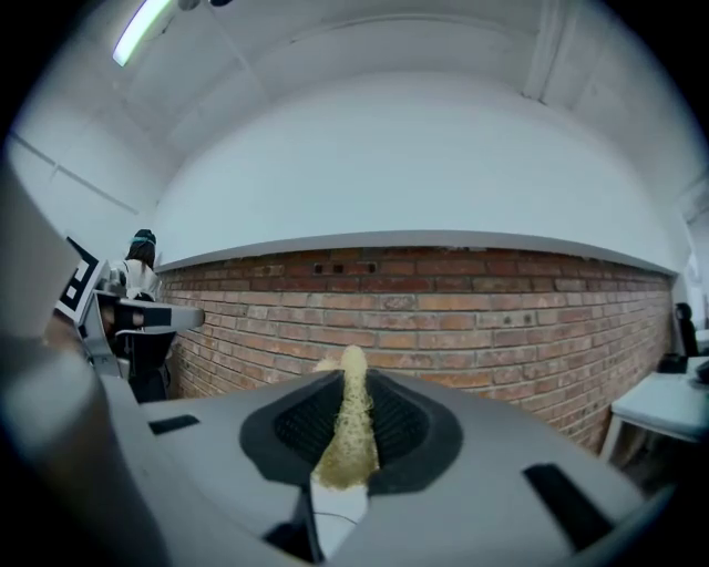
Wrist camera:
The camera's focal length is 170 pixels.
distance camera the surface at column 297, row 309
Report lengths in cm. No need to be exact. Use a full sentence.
The depth of the surface at column 297, row 309 is 58 centimetres.
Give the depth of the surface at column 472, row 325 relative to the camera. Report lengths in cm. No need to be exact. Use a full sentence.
Relative to the camera, the surface at column 472, row 325 sits at a depth of 45 centimetres.
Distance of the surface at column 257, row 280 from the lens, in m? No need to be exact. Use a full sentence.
Looking through the camera, the surface at column 257, row 280 is about 0.65 metres away.
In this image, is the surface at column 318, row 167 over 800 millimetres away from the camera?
no
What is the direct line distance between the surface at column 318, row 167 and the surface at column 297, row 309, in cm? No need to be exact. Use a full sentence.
The surface at column 297, row 309 lies at a distance from the surface at column 318, row 167 of about 53 centimetres.
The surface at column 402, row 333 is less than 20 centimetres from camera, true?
no
